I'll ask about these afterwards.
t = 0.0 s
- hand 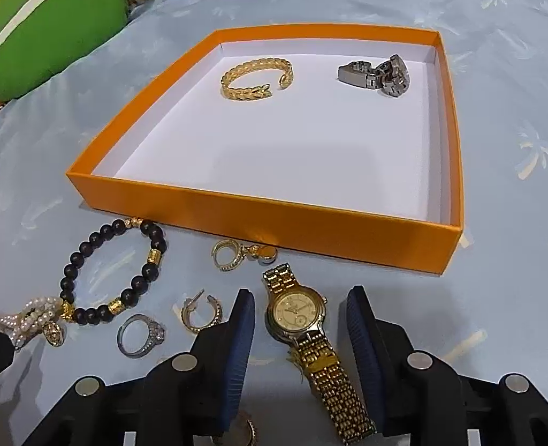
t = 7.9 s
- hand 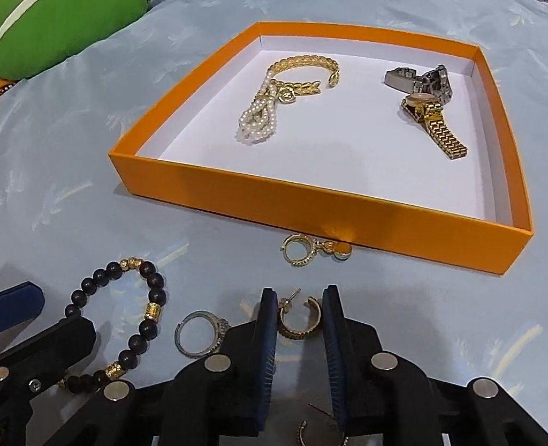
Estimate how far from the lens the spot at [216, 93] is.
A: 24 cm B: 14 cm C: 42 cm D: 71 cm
A: 24 cm
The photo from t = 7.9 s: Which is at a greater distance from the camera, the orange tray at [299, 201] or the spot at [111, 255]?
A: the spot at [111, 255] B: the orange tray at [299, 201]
A: the spot at [111, 255]
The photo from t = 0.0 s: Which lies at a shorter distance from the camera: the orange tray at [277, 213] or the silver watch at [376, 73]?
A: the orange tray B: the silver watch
A: the orange tray
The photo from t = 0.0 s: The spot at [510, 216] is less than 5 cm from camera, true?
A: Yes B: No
B: No
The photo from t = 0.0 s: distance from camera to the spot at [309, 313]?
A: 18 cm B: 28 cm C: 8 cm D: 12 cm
D: 12 cm
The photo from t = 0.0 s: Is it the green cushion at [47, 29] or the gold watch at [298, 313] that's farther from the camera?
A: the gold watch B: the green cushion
B: the green cushion
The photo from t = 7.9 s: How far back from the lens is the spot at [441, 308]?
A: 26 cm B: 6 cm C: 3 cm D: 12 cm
D: 12 cm
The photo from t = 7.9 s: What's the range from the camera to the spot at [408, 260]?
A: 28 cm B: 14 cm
B: 14 cm
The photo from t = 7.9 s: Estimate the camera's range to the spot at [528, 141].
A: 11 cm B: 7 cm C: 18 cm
C: 18 cm
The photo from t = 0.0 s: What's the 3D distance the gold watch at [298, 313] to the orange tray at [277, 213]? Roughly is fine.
4 cm
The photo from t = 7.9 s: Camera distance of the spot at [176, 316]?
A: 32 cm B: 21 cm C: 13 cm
C: 13 cm
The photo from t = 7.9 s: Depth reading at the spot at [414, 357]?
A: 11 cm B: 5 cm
A: 11 cm
